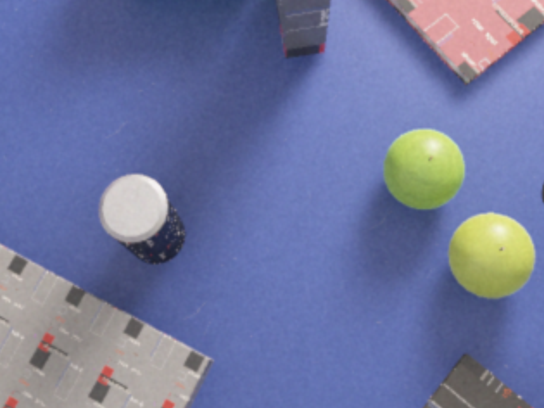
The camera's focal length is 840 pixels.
* **the can at pixel 142,218-to-surface at 420,57 depth gap (inches):** 6.5
* **the surface at 156,210-to-surface at 114,165 depth gap (inches):** 5.7
* **the surface at 442,185 observed depth (inches):** 28.5
* **sensor-to-surface at 37,47 distance (inches):** 32.1
* **dist the surface at 37,47 to the can at pixel 142,218 (inches):** 10.7
* **camera-to-surface at 460,396 distance (inches):** 28.8
* **measured depth of the surface at 479,54 (inches):** 31.2
